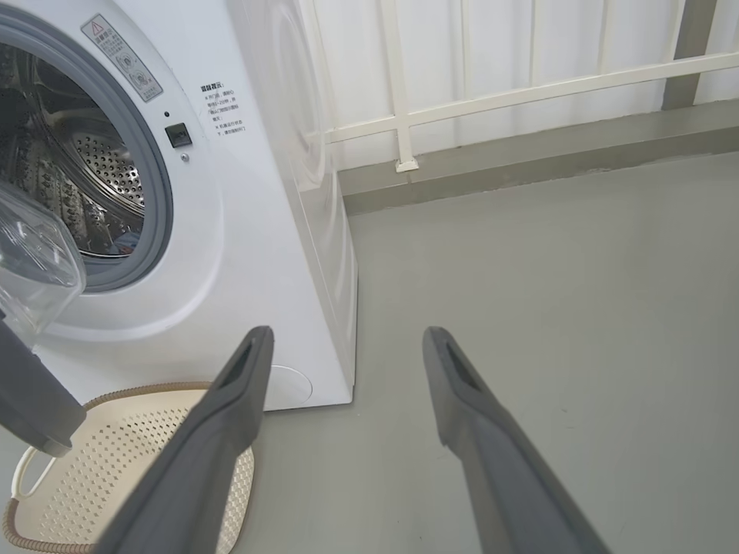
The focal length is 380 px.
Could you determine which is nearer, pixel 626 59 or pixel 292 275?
pixel 292 275

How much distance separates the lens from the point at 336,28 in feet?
3.101

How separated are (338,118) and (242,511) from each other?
37.82 inches

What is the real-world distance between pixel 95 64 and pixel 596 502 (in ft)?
2.275

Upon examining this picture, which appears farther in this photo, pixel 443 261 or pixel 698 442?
pixel 443 261

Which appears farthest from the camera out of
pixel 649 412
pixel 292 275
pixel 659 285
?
pixel 659 285

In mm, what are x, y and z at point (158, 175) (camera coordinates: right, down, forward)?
(-223, -108, 379)

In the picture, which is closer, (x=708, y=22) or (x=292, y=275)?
(x=292, y=275)

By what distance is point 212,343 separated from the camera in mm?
506

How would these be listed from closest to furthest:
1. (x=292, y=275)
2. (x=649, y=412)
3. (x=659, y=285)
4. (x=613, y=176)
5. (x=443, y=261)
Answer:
(x=292, y=275) < (x=649, y=412) < (x=659, y=285) < (x=443, y=261) < (x=613, y=176)

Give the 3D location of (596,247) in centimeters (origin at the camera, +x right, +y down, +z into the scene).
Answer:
(46.5, -6.2, 80.9)

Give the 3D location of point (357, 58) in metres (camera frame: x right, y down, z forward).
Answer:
(-0.032, -0.581, 0.986)

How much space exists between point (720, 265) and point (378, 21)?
0.899m

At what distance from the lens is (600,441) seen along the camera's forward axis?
1.623 ft

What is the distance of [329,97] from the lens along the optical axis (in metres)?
1.021

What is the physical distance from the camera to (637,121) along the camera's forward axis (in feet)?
3.686

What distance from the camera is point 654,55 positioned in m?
1.042

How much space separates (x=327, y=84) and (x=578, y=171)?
72.0cm

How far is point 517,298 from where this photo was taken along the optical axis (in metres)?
0.729

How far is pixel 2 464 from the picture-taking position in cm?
61.1

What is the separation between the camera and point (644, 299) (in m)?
0.670

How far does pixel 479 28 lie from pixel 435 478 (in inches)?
40.93

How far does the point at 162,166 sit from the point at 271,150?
0.410ft
